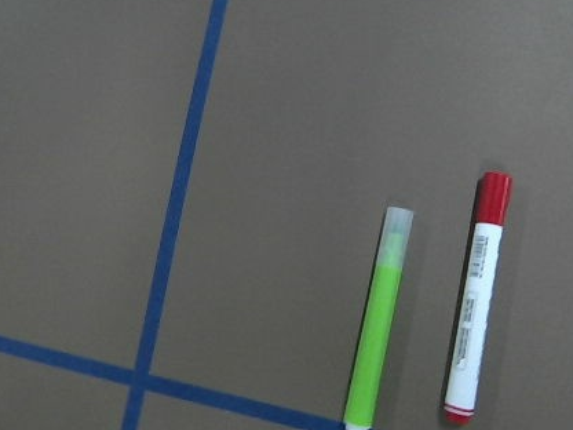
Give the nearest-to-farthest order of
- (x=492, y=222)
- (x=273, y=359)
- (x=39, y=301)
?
(x=492, y=222), (x=273, y=359), (x=39, y=301)

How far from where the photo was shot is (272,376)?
1.267ft

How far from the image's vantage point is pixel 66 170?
0.419 meters

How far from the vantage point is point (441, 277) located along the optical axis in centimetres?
37.6

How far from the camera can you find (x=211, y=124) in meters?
0.407

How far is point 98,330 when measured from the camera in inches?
15.99

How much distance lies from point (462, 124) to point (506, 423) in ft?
0.574

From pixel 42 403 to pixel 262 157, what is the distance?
0.207m

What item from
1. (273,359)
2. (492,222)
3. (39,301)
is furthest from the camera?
(39,301)

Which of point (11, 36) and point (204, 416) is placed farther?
point (11, 36)

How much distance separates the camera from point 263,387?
387 millimetres

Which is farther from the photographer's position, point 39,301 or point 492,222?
point 39,301

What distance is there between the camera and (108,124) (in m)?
0.418

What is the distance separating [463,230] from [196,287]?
16.6 centimetres

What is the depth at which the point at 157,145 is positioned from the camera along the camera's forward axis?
41.1cm

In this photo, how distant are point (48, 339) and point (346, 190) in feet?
0.690

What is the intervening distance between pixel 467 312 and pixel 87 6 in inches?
12.40

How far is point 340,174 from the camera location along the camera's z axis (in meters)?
0.390

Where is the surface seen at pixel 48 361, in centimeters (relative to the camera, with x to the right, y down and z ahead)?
(-15.0, 9.2, 40.9)

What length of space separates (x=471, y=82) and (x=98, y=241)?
0.836 feet

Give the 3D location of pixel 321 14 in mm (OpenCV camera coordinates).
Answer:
(22, -128, 401)

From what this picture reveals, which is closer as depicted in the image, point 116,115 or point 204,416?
point 204,416

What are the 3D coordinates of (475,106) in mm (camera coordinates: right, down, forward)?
(115, -66, 381)
